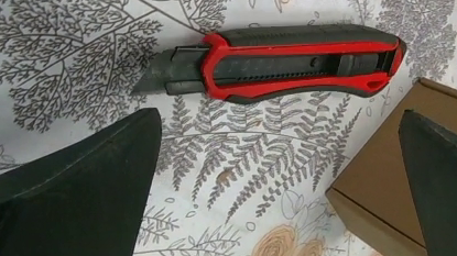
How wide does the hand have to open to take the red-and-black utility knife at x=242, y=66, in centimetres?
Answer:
3.1cm.
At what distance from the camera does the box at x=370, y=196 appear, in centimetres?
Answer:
26.8cm.
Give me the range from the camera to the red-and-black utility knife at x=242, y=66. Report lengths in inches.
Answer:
7.1in.
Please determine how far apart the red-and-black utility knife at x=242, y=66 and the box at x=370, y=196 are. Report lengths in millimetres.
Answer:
139mm.
